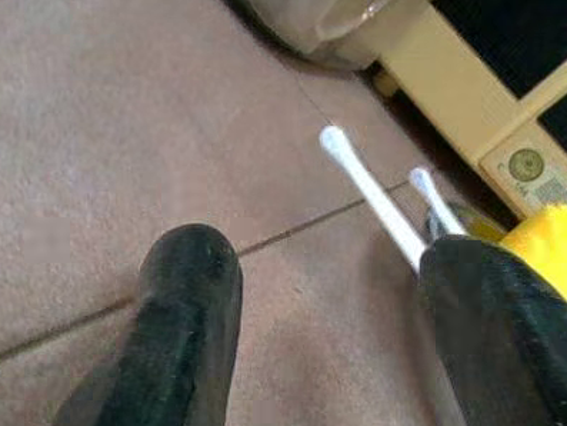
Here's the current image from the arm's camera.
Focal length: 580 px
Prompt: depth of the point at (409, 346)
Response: 18.6 cm

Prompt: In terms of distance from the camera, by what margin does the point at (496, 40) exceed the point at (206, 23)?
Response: 7.3 cm

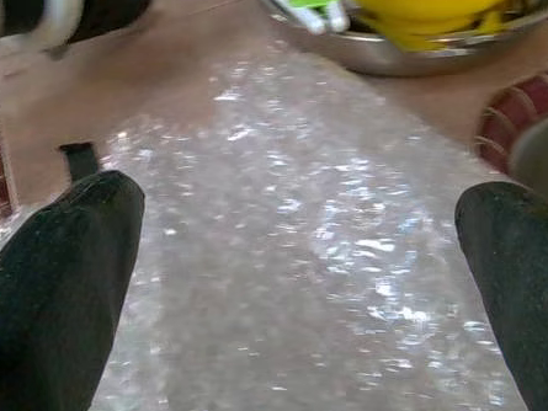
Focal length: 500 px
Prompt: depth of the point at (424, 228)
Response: 11.9 cm

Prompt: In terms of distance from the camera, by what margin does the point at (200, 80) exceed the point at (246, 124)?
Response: 9.7 cm

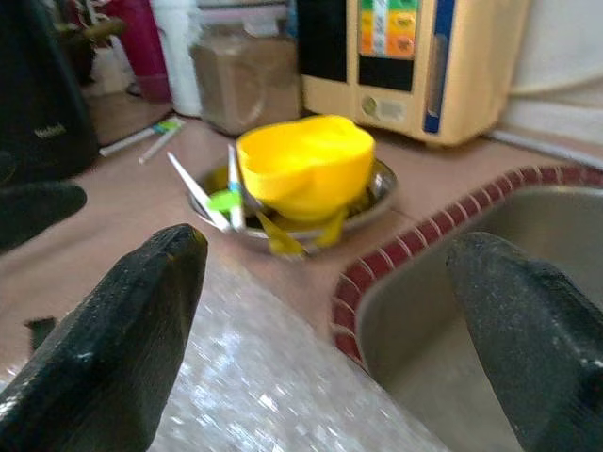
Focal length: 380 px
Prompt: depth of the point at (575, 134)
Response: 41.1 cm

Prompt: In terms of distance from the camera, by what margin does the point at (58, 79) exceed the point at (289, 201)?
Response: 11.4 cm

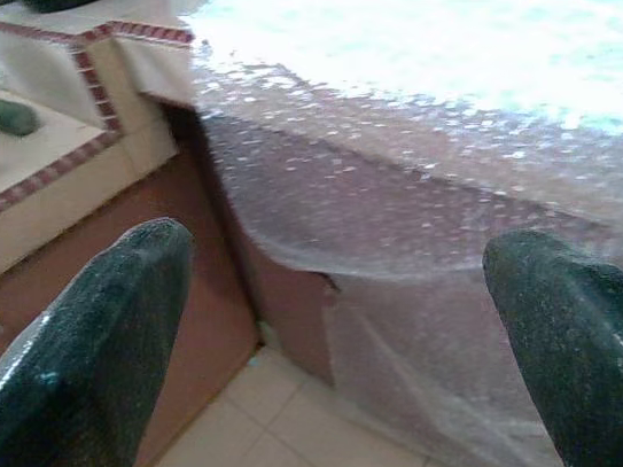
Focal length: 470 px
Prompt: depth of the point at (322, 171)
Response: 35.9 cm

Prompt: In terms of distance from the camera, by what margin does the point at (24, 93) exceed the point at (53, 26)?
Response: 13.0 cm

